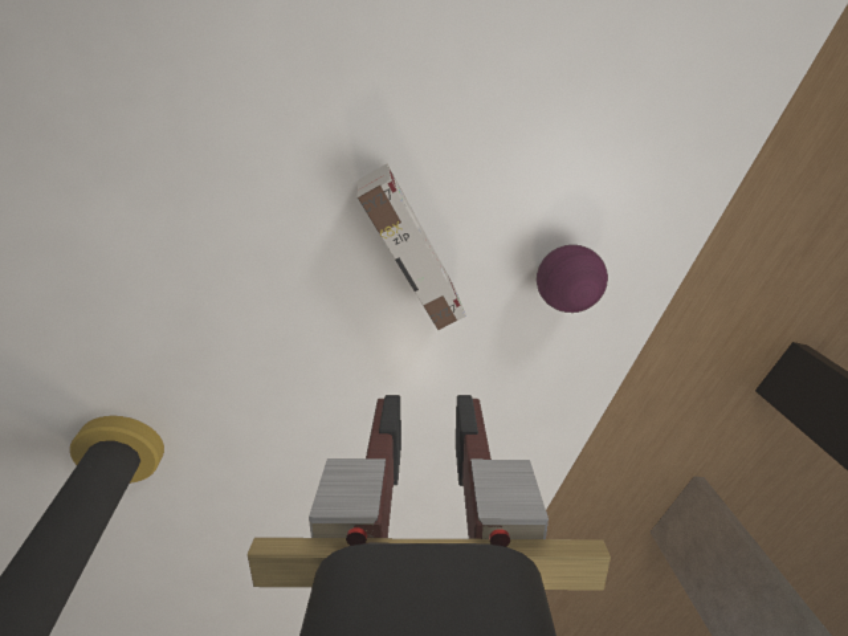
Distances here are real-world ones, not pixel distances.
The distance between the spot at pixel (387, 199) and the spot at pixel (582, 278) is 0.189 meters.
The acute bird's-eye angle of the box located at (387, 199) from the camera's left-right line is 63°.
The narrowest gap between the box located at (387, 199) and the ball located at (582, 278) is 0.077 meters.
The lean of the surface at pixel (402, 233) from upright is 90°.
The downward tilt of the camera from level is 59°.
